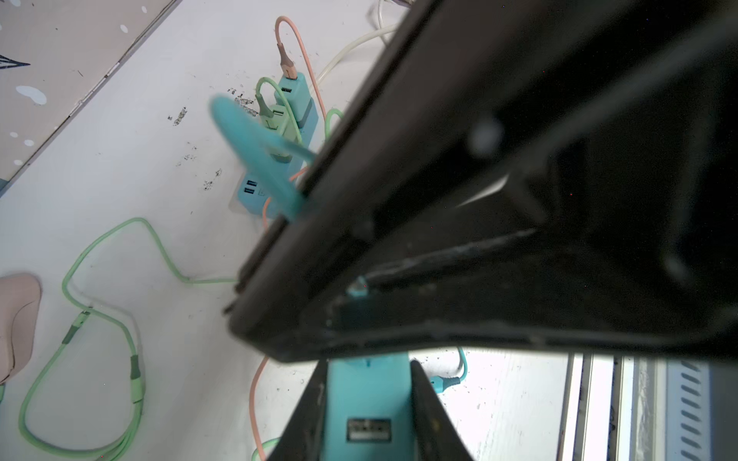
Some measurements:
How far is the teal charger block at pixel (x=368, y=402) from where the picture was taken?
7.5 cm.

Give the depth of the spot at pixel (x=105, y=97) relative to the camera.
38.7 cm.

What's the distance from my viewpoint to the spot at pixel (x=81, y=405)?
25.9 cm.

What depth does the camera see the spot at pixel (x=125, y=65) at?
40.9 cm.

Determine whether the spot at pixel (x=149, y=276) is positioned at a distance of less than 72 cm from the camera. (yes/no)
Yes.

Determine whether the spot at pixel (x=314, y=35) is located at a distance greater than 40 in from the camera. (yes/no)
No.

